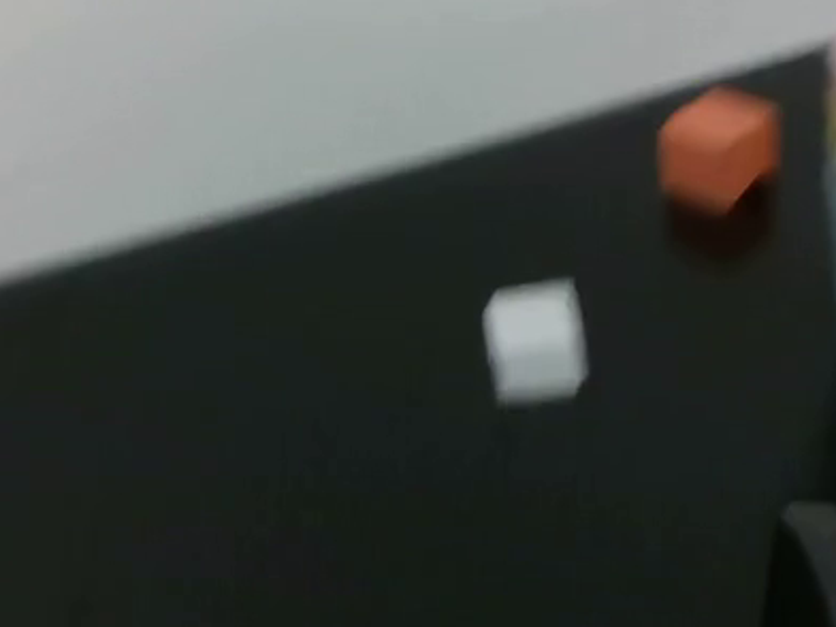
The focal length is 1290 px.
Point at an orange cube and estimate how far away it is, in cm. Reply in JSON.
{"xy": [719, 146], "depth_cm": 60.5}
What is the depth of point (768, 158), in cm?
63.3
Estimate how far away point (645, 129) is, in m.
0.694
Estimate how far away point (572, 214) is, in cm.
63.5
